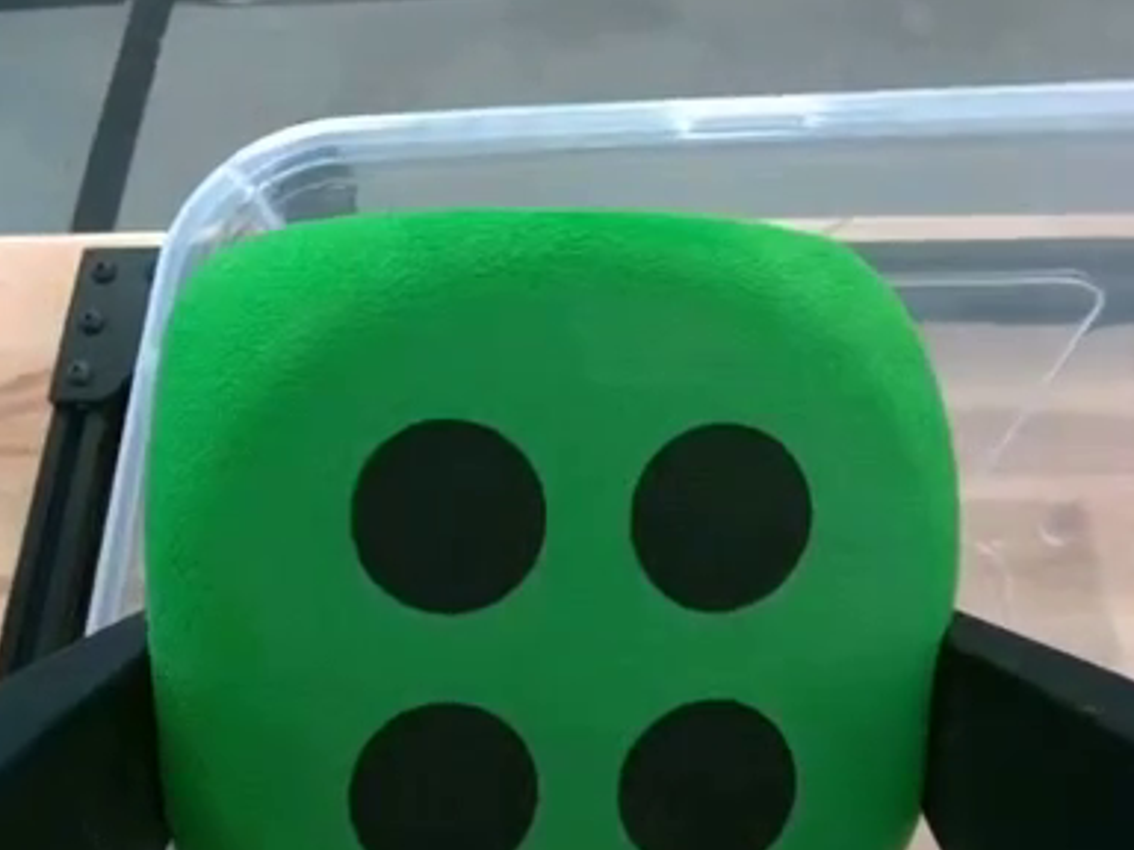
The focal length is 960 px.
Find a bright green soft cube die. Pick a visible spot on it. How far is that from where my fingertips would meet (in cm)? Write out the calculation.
Where the fingertips would meet: pixel (549, 629), depth ≈ 11.0 cm
Bright green soft cube die: pixel (541, 674), depth ≈ 8.6 cm
Ahead = object depth - fingertip depth = 8.6 - 11.0 = -2.4 cm
Right of the fingertips ≈ -0.3 cm
Down from the fingertips ≈ 0.0 cm
Straight-line distance = √(ahead² + right² + down²) = √((-2.4)² + (-0.3)² + 0.0²) = 2.4 cm
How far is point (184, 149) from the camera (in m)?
1.464
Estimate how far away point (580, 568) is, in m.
0.085
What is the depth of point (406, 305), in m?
0.082
